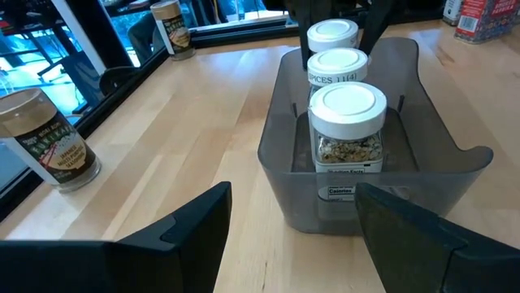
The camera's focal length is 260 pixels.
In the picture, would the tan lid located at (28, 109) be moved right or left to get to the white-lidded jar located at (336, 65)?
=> right
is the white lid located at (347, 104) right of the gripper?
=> yes
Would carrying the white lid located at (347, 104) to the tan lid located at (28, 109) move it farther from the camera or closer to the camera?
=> farther
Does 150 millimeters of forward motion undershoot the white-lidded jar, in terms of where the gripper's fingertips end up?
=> no
